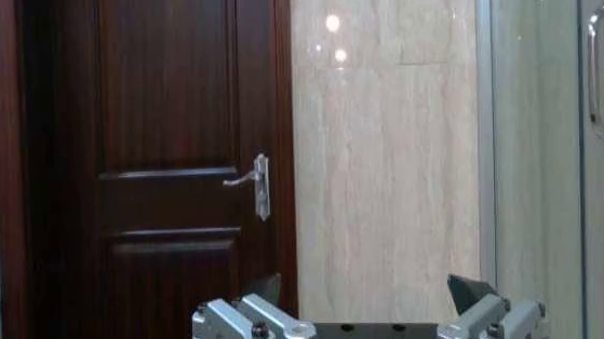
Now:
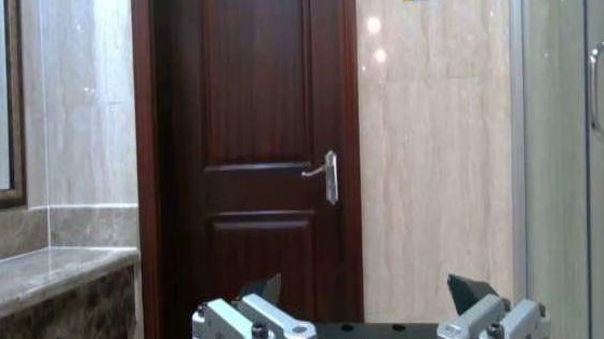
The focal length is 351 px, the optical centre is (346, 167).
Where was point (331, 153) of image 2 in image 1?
[261, 157]
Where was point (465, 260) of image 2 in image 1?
[423, 287]
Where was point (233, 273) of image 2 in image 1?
[138, 309]
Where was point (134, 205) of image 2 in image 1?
out of view
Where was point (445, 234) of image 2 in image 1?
[400, 257]
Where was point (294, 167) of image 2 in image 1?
[215, 174]
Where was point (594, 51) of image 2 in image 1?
[593, 18]
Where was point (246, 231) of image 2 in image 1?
[154, 255]
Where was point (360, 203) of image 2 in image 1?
[294, 220]
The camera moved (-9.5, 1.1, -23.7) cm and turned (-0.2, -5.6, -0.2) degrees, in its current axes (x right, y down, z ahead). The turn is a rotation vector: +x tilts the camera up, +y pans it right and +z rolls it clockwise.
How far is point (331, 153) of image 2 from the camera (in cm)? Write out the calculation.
Match in image 1: (261, 157)
Lens distortion: small
Corrected for the turn = (261, 157) rotated by (0.2, 5.6, 0.2) degrees = (297, 156)
Parallax in x = 297 - 331 = -34 px
Pixels from centre = 297 - 346 = -49 px
Depth = (focal length · move right - pixels from centre · move ahead) / parallax = (351 · (-9.5) - (-49) · (-23.7)) / (-34) = (-3334.5 - 1161.3) / (-34) = -4495.8 / (-34) = 132.2 cm
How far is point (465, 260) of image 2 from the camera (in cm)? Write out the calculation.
Match in image 1: (423, 287)
Lens distortion: small, but non-square pixels can throw off triangulation
Depth by eye ≈ 117.3 cm
